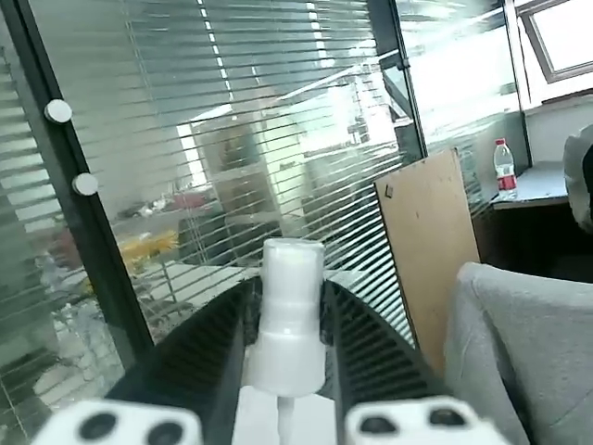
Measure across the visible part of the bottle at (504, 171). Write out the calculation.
Physical span ≈ 21.0 cm
Opposite edges: (501, 139), (508, 199)
Span in the image = √((508 − 501)² + (199 − 139)²) = 60 px
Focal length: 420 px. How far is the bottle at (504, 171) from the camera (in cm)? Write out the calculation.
Depth = focal length × physical span ÷ span in the image = 420 × 21.0 ÷ 60 = 147.0 cm
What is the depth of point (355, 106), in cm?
101.8
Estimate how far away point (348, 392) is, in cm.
8.5
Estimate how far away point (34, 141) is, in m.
0.556
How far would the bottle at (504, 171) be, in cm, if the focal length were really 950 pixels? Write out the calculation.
Depth = focal length × physical span ÷ span in the image = 950 × 21.0 ÷ 60 = 332.5 cm
